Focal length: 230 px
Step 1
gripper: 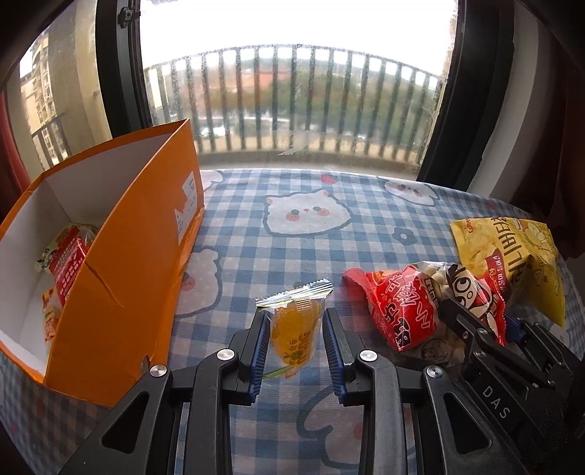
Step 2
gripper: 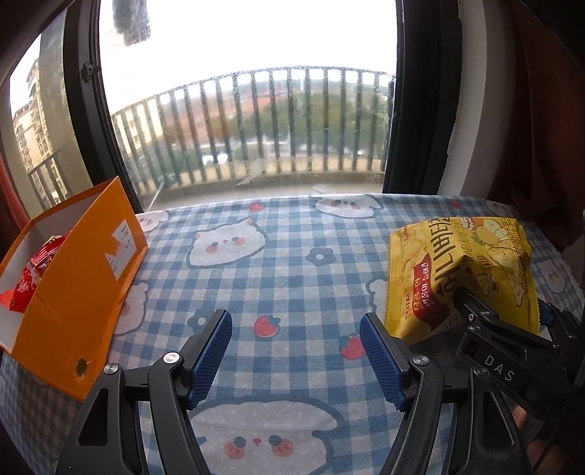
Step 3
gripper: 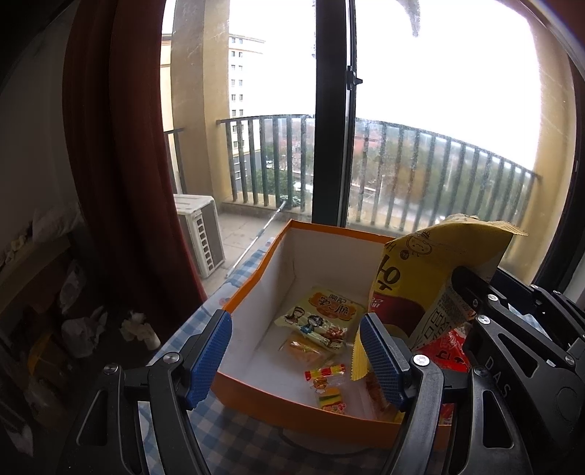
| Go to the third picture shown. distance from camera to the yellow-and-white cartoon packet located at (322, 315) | 280 millimetres. |
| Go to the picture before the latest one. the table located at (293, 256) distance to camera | 254 millimetres. |
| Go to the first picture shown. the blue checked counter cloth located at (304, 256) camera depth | 220 millimetres. |
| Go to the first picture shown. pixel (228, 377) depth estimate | 67 millimetres. |
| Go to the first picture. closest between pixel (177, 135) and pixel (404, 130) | Pixel (177, 135). |
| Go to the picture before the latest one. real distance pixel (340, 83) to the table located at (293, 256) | 405 millimetres. |
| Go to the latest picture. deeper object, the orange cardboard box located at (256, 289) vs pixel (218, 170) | Pixel (218, 170). |
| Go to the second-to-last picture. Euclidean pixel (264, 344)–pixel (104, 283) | 185 millimetres. |
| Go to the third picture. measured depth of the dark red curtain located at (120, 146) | 436 millimetres. |
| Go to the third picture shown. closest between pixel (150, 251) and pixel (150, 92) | Pixel (150, 92). |
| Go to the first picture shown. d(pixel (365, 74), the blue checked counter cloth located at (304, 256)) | 437 millimetres. |
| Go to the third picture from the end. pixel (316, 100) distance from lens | 439 millimetres. |
